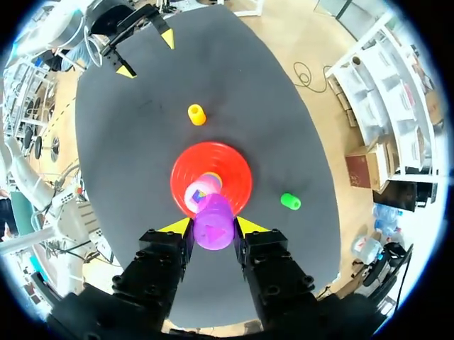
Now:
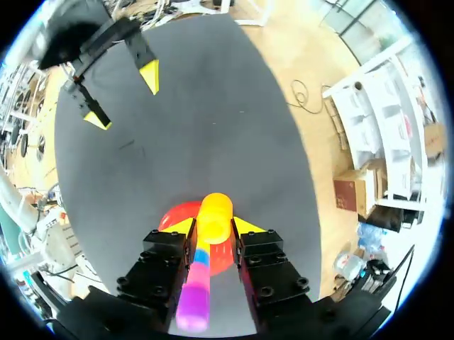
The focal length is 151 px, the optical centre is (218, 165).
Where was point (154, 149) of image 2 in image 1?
[170, 103]
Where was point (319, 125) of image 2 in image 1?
[325, 103]
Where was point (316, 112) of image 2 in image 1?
[321, 91]
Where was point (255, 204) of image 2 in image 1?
[263, 143]
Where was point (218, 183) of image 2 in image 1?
[227, 124]
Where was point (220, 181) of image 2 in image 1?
[228, 123]
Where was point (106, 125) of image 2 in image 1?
[133, 75]
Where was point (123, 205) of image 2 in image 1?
[139, 157]
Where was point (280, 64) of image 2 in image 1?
[281, 49]
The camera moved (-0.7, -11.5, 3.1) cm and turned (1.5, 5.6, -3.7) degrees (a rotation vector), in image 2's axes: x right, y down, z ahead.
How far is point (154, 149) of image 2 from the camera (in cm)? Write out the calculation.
Same point in image 1: (170, 103)
Lens distortion: too large to triangulate
Depth ≈ 28.3 cm
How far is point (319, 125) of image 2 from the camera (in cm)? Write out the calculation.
Same point in image 1: (325, 103)
Lens distortion: too large to triangulate
Depth ≈ 108.4 cm
